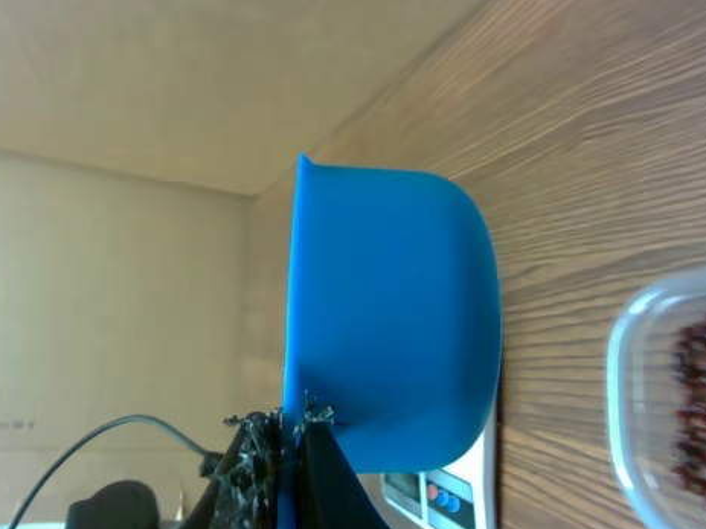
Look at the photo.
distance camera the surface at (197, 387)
Roughly 1.131 meters.
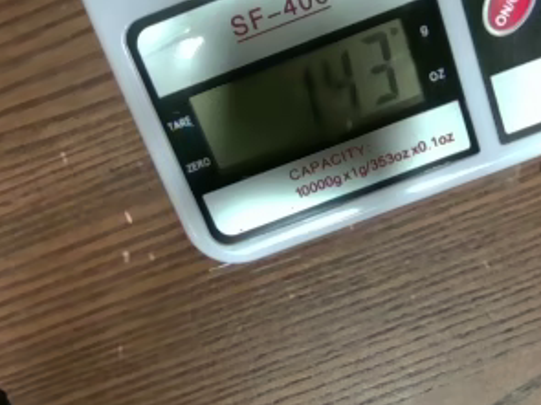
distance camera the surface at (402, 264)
Roughly 0.163 meters.
